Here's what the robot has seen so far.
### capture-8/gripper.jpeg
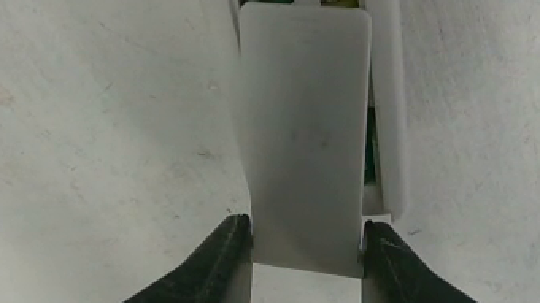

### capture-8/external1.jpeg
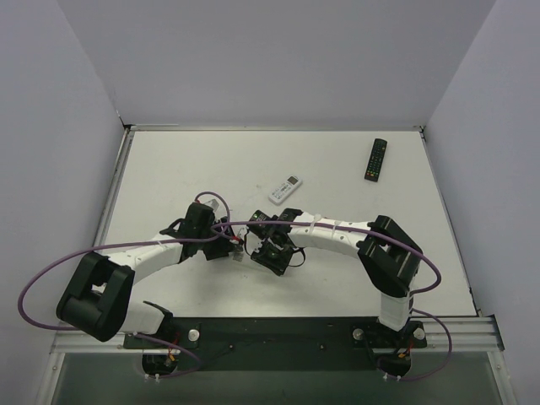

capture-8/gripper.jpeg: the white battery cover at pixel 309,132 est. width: 2.6 cm
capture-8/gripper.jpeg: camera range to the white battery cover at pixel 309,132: 12.3 cm
